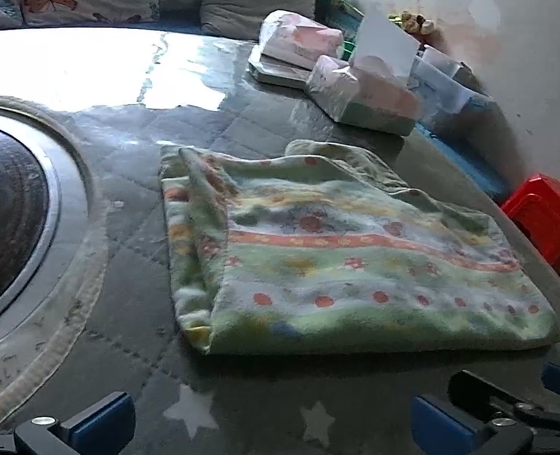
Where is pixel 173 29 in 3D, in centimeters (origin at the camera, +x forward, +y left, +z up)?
(164.1, 43.9, 85.4)

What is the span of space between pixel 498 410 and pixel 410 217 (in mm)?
186

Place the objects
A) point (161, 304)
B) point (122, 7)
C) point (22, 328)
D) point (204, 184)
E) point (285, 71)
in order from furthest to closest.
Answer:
1. point (122, 7)
2. point (285, 71)
3. point (204, 184)
4. point (161, 304)
5. point (22, 328)

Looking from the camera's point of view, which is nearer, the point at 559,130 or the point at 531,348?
the point at 531,348

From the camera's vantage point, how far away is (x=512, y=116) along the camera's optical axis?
1597 mm

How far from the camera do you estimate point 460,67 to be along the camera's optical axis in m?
1.574

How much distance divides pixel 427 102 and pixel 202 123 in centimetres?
152.6

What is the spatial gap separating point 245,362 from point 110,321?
2.67 inches

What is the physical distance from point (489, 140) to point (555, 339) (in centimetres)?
162.8

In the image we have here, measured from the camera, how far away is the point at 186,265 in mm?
219

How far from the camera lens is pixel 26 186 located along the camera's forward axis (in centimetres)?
23.6

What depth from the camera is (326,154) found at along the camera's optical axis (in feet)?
1.179

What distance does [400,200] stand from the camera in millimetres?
351

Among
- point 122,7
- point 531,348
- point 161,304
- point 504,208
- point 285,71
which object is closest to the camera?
point 161,304

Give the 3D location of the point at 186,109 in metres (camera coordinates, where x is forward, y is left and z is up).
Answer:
(0.377, 0.084, 0.110)

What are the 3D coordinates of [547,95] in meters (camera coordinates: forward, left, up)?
(1.449, -1.082, 0.584)

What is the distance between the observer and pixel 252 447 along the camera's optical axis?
16.4 cm

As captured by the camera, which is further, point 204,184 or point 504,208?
point 504,208

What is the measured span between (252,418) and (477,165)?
1670mm

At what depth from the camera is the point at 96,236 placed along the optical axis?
0.723ft

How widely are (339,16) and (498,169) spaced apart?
46.41 inches

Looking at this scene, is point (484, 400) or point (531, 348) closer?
point (484, 400)

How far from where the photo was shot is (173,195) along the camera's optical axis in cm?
25.8
